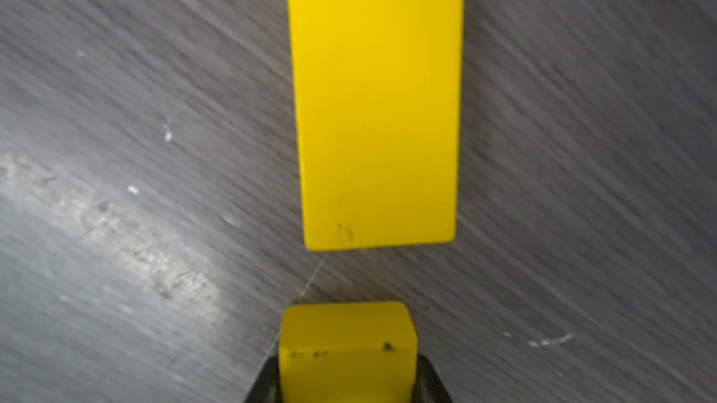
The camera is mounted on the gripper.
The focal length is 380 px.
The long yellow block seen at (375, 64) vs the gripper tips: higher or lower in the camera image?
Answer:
higher
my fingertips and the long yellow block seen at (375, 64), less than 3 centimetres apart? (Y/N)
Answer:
N
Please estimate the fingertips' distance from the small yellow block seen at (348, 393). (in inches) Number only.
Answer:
0.6
